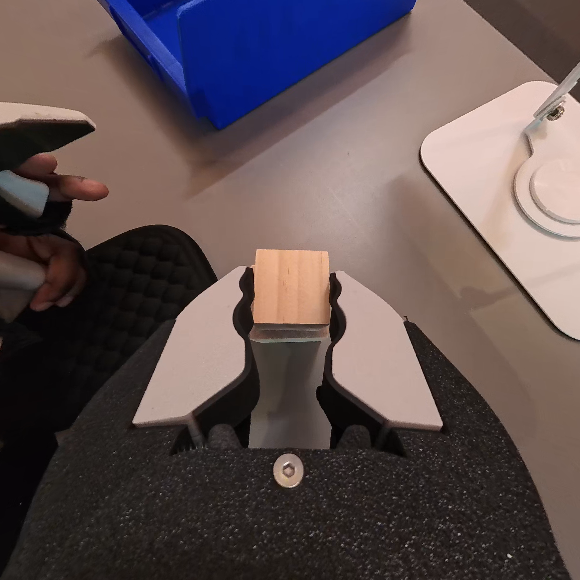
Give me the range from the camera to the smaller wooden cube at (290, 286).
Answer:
Close to 13.0 cm.
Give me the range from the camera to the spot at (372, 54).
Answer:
Close to 28.1 cm.
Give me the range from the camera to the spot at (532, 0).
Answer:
Close to 29.1 cm.
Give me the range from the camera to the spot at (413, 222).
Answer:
Close to 23.4 cm.
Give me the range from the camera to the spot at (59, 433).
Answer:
Close to 20.2 cm.
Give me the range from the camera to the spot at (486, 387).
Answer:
Close to 20.0 cm.
